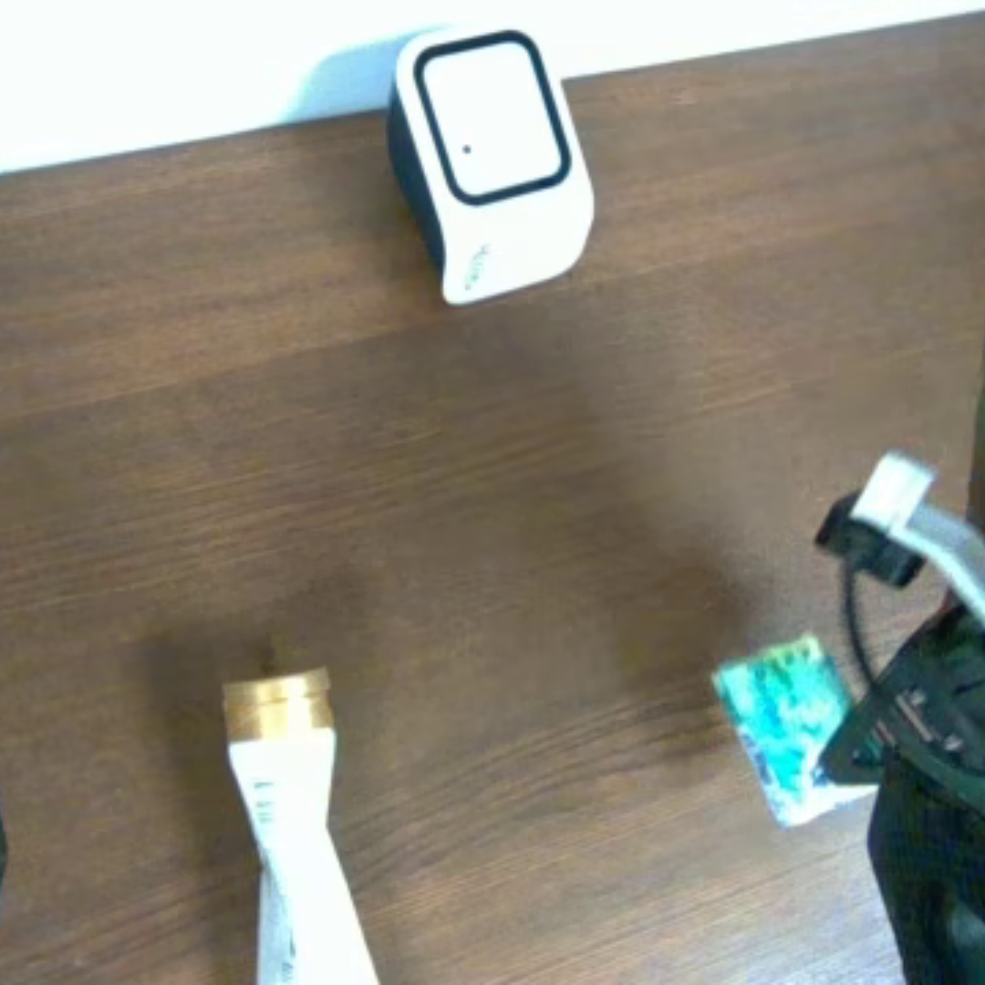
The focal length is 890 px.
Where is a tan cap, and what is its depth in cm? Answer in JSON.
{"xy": [280, 707], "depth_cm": 38.8}
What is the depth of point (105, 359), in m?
0.478
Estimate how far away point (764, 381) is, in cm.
53.8
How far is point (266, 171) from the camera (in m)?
0.526
